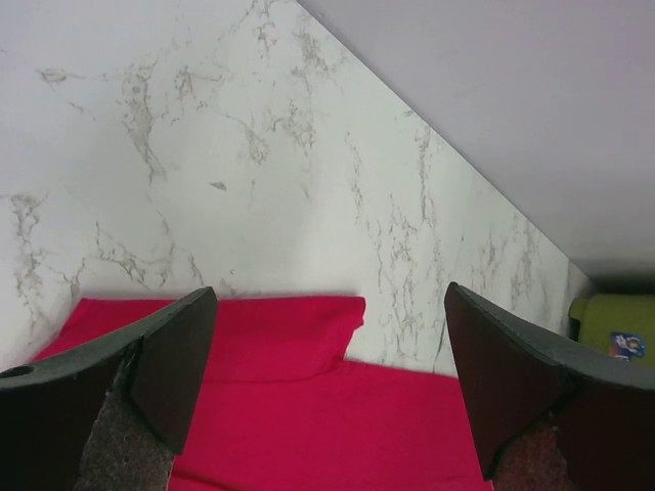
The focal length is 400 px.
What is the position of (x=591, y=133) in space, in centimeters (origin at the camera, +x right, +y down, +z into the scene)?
(24.6, -10.8, 37.9)

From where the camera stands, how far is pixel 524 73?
334 mm

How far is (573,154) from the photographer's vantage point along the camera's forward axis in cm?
41.7

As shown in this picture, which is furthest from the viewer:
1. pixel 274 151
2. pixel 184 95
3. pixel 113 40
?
pixel 274 151

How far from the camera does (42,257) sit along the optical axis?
218 millimetres

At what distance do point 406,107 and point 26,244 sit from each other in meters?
0.344

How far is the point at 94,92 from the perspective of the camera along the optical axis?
0.234 m

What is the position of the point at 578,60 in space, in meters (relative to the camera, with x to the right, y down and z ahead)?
(0.190, -0.144, 0.307)

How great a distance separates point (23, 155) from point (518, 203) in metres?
0.541

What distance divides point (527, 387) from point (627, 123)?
0.371 metres

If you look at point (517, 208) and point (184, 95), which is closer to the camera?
point (184, 95)

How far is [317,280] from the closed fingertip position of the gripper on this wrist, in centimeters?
19.0

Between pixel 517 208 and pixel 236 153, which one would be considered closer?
pixel 236 153

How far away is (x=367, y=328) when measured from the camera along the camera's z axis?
0.376 m

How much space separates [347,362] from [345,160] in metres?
0.180

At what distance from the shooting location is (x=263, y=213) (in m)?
0.306

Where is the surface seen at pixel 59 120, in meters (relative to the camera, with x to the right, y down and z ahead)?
(-0.154, -0.071, 0.223)

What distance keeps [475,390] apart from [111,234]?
0.219 metres

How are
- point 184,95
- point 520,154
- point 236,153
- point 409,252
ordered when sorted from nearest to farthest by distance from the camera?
1. point 184,95
2. point 236,153
3. point 409,252
4. point 520,154

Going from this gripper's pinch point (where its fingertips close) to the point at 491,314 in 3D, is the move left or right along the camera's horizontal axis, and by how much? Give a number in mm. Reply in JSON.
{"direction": "right", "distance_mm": 47}

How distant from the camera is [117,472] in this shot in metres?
0.083

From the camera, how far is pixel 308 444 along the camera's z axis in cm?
32.7

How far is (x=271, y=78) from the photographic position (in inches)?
12.23

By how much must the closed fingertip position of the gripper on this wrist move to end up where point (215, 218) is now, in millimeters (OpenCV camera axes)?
(-81, -39, 132)

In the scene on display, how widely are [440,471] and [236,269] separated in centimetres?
33.8

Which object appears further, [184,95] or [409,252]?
[409,252]

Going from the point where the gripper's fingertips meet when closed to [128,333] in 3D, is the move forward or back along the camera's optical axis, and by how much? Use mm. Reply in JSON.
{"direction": "back", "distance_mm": 51}
